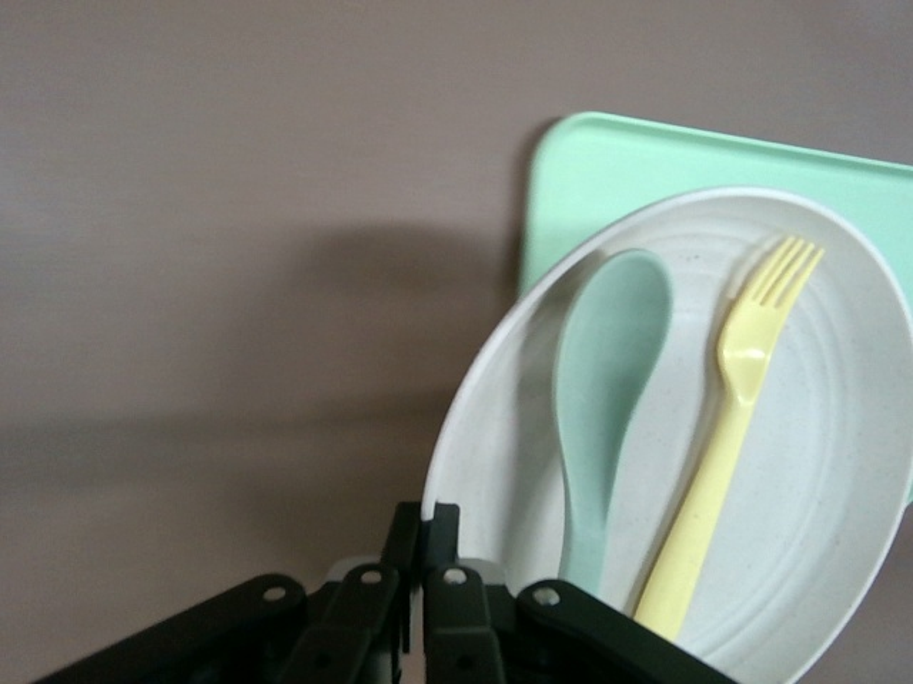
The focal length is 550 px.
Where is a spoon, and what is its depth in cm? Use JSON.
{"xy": [605, 386], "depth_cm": 16.4}
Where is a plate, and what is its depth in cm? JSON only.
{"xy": [840, 483], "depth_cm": 21.5}
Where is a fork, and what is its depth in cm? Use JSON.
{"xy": [721, 441], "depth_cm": 19.8}
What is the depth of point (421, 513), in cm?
14.8
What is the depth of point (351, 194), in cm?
27.0
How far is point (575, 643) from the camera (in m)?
0.10
